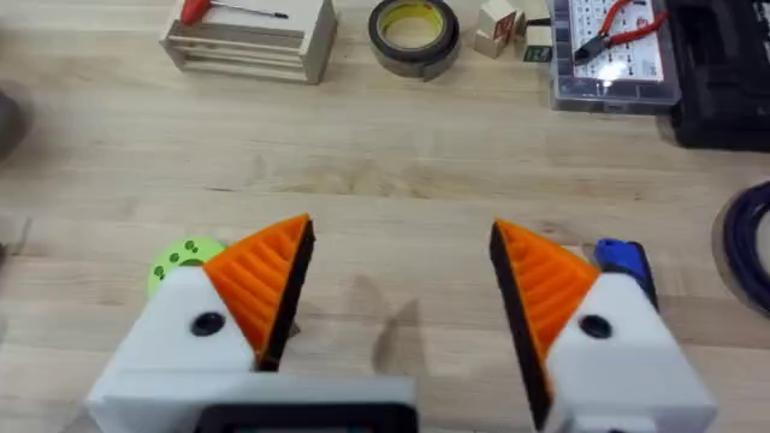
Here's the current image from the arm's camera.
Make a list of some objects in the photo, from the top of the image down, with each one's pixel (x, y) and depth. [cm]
1. small wooden block: [519, 25]; 53.9 cm
2. red pliers: [602, 41]; 49.4 cm
3. small wooden block: [483, 43]; 53.6 cm
4. small wooden block: [539, 47]; 52.0 cm
5. black plastic case: [722, 47]; 46.5 cm
6. wooden box: [296, 48]; 51.4 cm
7. black tape roll: [430, 61]; 52.1 cm
8. clear plastic organizer box: [639, 76]; 48.3 cm
9. dark blue cable coil: [744, 215]; 44.5 cm
10. green disc: [189, 251]; 45.3 cm

